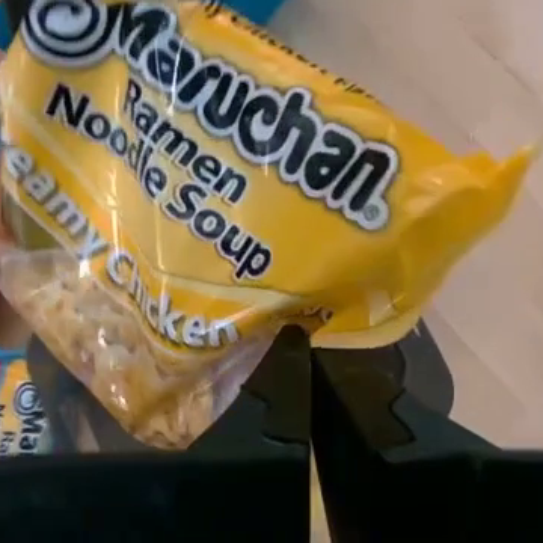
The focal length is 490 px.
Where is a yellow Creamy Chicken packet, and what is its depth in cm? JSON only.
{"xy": [228, 204], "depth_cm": 10.2}
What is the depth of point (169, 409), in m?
0.124
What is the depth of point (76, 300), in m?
0.124
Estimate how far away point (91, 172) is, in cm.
11.4
